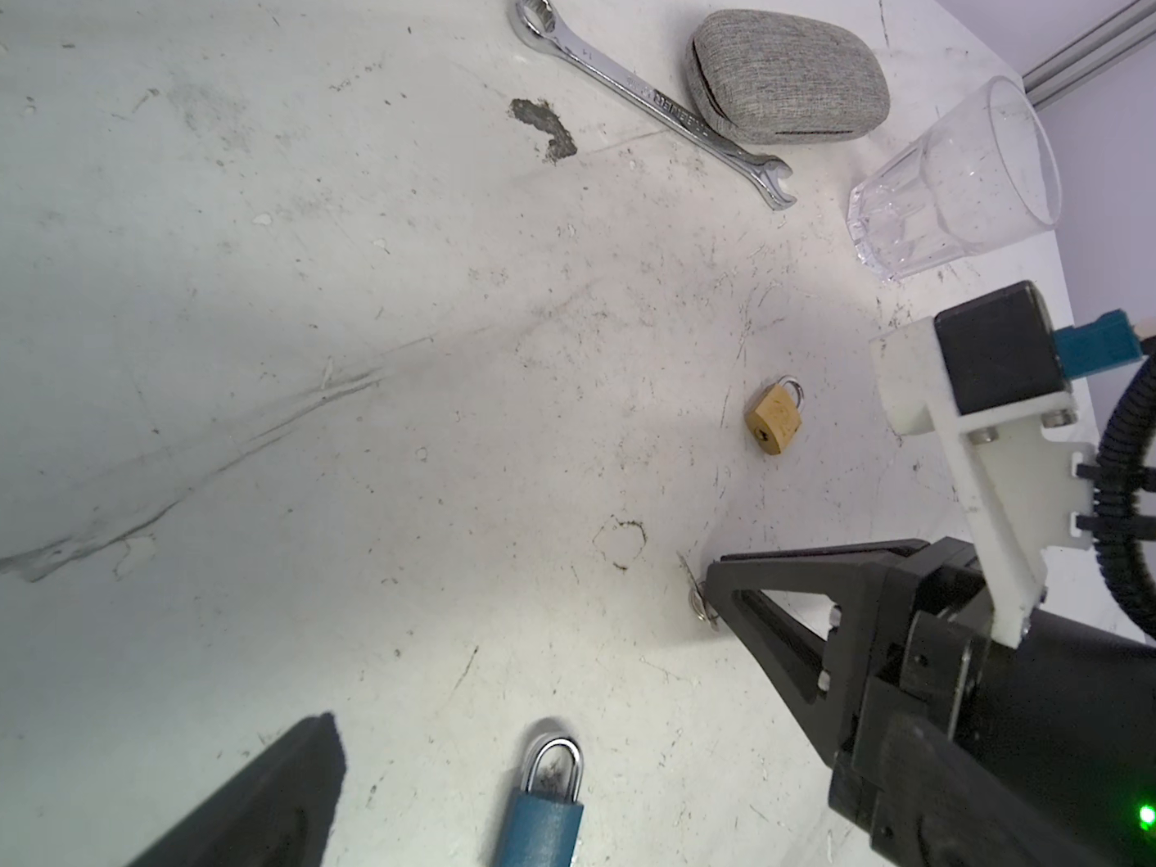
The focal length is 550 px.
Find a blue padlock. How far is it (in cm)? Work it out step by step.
Location: (537, 842)
Edges: (509, 807), (580, 823)
Size in the image = √((580 - 509)² + (823 - 807)²) = 73 px
Physical size ≈ 2.4 cm
Distance = focal length × physical size / size in the image = 550 × 2.4 / 73 = 18.1 cm
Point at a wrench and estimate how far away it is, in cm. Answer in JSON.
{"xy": [543, 30], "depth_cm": 24.0}
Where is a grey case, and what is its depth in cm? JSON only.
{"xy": [783, 74], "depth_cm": 28.3}
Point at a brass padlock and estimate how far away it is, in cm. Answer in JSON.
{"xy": [777, 413], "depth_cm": 27.1}
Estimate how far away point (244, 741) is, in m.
0.148
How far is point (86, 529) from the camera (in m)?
0.139
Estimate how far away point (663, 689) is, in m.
0.220
